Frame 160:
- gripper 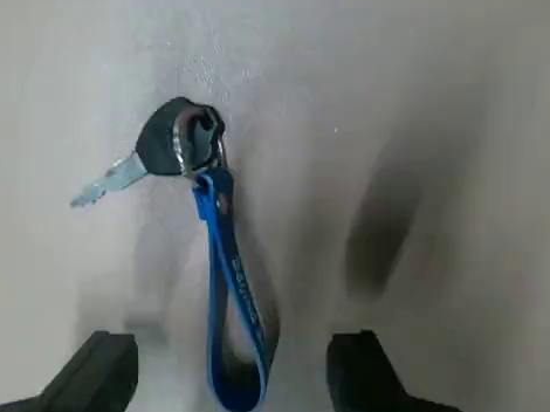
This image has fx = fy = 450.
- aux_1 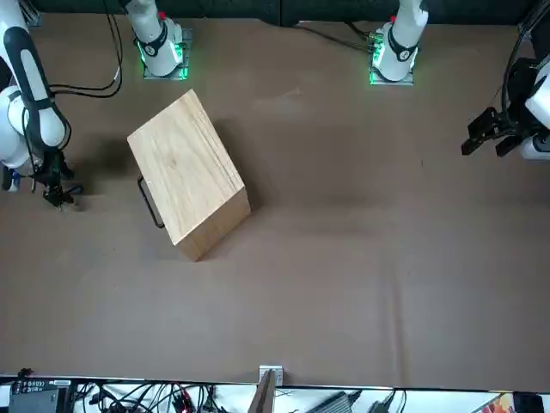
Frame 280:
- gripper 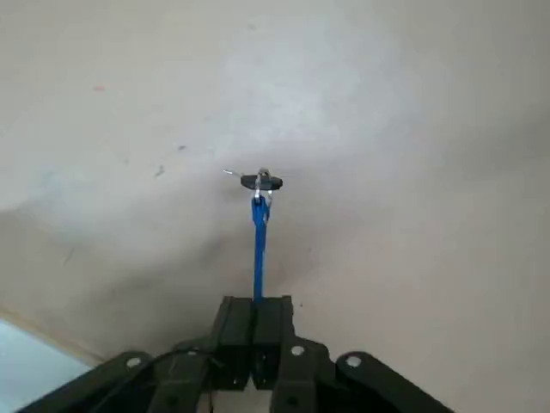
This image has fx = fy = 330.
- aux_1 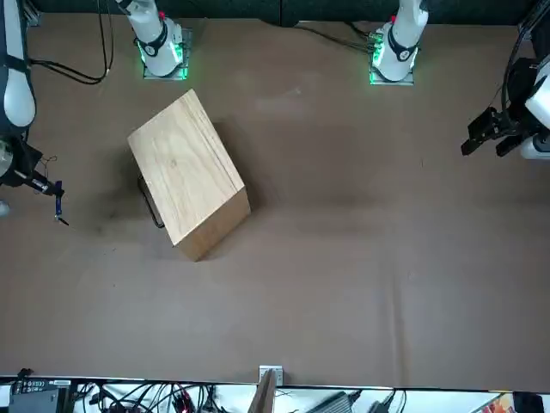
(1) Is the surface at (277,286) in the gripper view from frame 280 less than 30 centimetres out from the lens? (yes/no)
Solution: No.
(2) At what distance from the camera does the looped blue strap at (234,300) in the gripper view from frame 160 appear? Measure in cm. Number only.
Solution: 18.2
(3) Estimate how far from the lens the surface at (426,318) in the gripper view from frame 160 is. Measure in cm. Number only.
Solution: 18.5
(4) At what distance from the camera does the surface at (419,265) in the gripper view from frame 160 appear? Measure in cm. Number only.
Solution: 18.2
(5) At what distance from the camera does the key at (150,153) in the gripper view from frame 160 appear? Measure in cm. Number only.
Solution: 16.5
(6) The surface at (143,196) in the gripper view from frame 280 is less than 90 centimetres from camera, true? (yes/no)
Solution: Yes.
